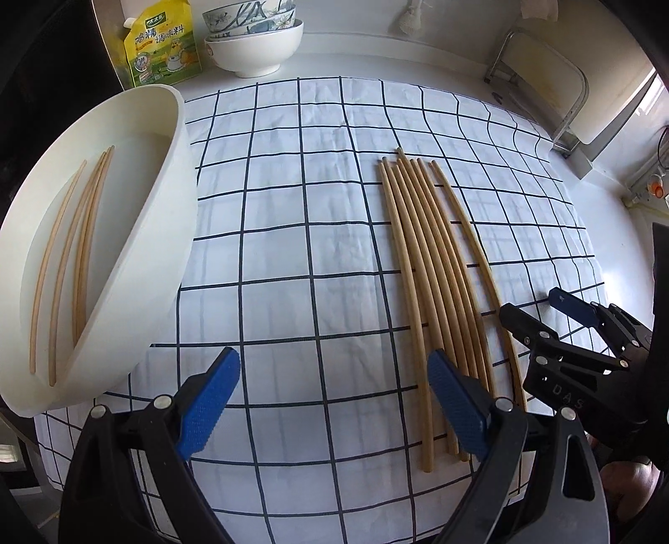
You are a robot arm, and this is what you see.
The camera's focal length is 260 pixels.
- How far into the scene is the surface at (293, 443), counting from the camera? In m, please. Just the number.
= 0.127
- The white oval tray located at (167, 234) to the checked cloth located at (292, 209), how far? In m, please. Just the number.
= 0.095
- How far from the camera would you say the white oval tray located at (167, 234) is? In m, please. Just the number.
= 0.108
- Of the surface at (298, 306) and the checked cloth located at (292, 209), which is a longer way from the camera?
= checked cloth located at (292, 209)
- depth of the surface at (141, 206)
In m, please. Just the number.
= 0.149
